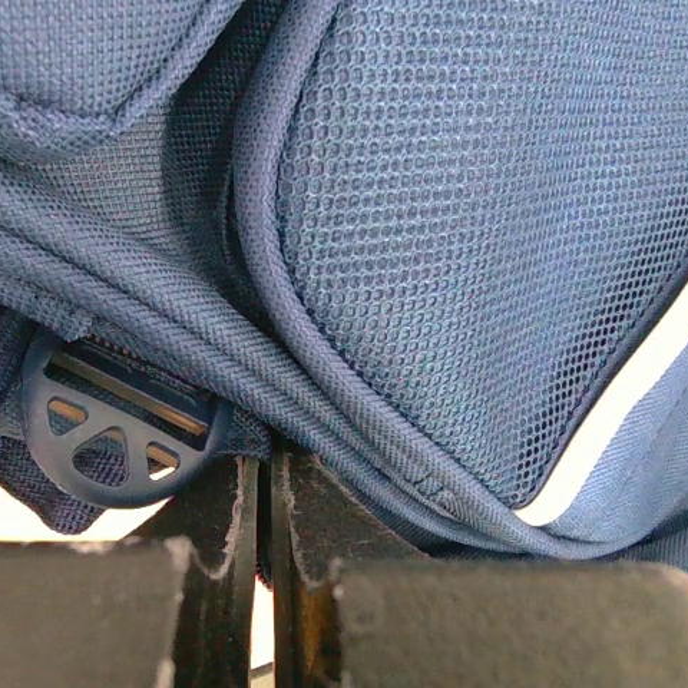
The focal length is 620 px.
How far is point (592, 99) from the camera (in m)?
0.112
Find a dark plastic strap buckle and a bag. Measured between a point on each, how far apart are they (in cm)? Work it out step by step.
Dark plastic strap buckle: at (195, 412), depth ~ 10.6 cm
Bag: at (449, 237), depth ~ 10.5 cm
Gap in the image plane ~ 5.3 cm
Depth gap = 10.6 - 10.5 = 0.1 cm
Total distance = sqrt(gap in the image plane**2 + depth gap**2) = sqrt(5.3**2 + 0.1**2) = 5.3 cm
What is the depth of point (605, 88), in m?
0.113
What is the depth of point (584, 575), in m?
0.033
